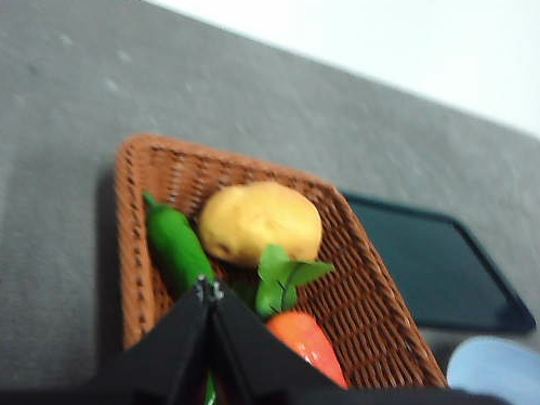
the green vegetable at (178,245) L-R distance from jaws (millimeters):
20 to the left
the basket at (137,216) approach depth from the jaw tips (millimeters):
154
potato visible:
YES
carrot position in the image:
(308,340)
